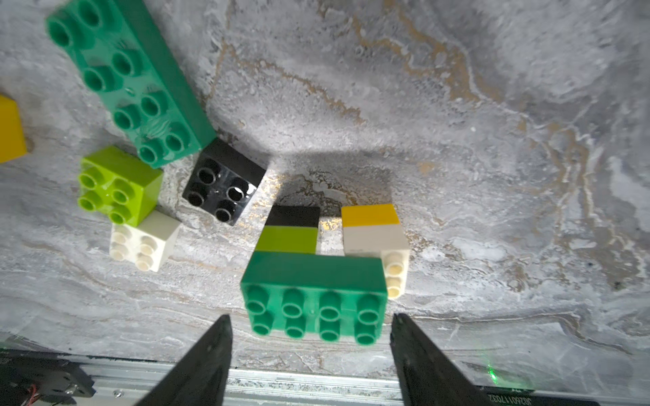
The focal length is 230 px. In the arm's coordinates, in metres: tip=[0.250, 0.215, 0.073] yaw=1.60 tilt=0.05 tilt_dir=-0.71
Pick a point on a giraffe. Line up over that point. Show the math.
Giraffe: at (312, 280)
Going straight down, the gripper lands at: (317, 312)
Gap right in the picture: about -0.002 m
Gap up in the picture: about 0.014 m
Picture right, in the arm's axes = (cos(yaw), sin(yaw)) = (cos(1.60), sin(1.60)) = (-0.029, 1.000)
Picture up, in the arm's axes = (-sin(yaw), cos(yaw)) = (-1.000, -0.029)
Move = gap right * picture right + gap up * picture up = -0.002 * (-0.029, 1.000) + 0.014 * (-1.000, -0.029) = (-0.014, -0.002) m
New position = tip + move = (0.250, 0.215) + (-0.014, -0.002) = (0.236, 0.213) m
Distance to move = sqrt((-0.014)^2 + (-0.002)^2) = 0.014 m
Lined up before moving (within 0.02 m)? 0.014 < 0.02, so yes
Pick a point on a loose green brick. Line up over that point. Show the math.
Loose green brick: at (130, 81)
Going straight down, the gripper lands at: (317, 312)
Gap right in the picture: about -0.083 m
Gap up in the picture: about 0.084 m
Picture right, in the arm's axes = (cos(yaw), sin(yaw)) = (cos(1.60), sin(1.60)) = (-0.029, 1.000)
Picture up, in the arm's axes = (-sin(yaw), cos(yaw)) = (-1.000, -0.029)
Move = gap right * picture right + gap up * picture up = -0.083 * (-0.029, 1.000) + 0.084 * (-1.000, -0.029) = (-0.082, -0.085) m
New position = tip + move = (0.250, 0.215) + (-0.082, -0.085) = (0.168, 0.130) m
Distance to move = sqrt((-0.082)^2 + (-0.085)^2) = 0.118 m
Lined up before moving (within 0.02 m)? 0.118 >= 0.02, so no
